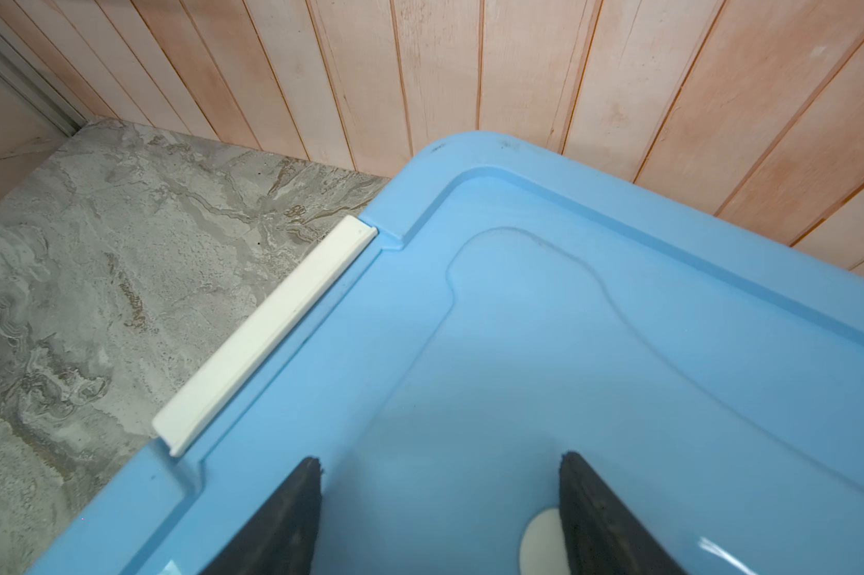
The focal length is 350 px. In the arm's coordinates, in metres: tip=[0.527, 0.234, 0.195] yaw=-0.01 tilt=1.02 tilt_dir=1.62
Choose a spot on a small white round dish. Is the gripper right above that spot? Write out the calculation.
Small white round dish: pixel (538, 549)
Spot straight below the gripper: (436, 475)
Gap right in the picture ≈ 0.026 m
Gap up in the picture ≈ -0.016 m
Picture right, in the arm's axes = (cos(yaw), sin(yaw)) = (cos(-0.01), sin(-0.01)) = (1.000, -0.010)
Picture up, in the arm's axes = (-sin(yaw), cos(yaw)) = (0.010, 1.000)
Move = gap right × picture right + gap up × picture up = 0.026 × (1.000, -0.010) + (-0.016) × (0.010, 1.000) = (0.026, -0.016) m
Goal = tip + move = (0.527, 0.234) + (0.026, -0.016) = (0.553, 0.218) m
Distance to move = √(0.026² + (-0.016)²) = 0.031 m
Lined up (within 0.02 m)? 0.031 ≥ 0.02, so no
